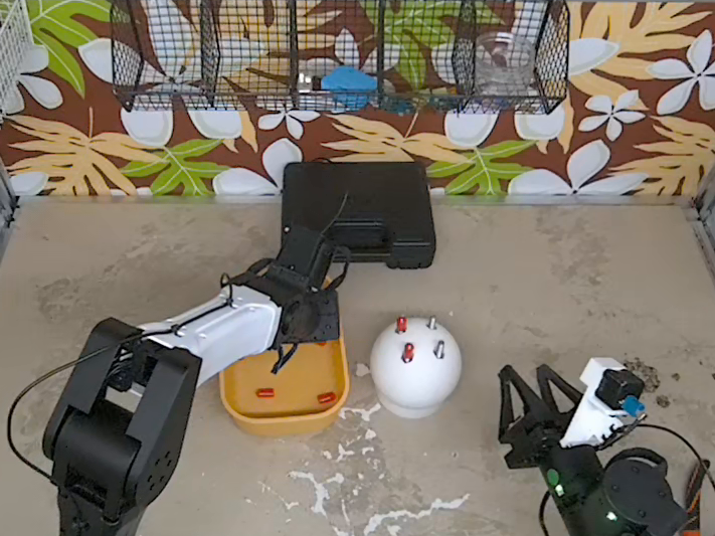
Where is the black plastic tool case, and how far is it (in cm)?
(331, 209), 115.8 cm
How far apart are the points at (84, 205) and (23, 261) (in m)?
0.154
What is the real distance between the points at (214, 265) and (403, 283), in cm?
29.3
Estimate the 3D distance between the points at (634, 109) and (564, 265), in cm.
26.1
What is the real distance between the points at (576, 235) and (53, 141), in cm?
85.2
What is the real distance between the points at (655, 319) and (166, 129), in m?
0.795
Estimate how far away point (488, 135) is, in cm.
117.4
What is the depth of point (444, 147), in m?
1.181
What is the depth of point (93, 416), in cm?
57.3
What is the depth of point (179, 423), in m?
0.579
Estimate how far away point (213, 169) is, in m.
1.221
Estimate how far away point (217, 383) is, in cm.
94.1
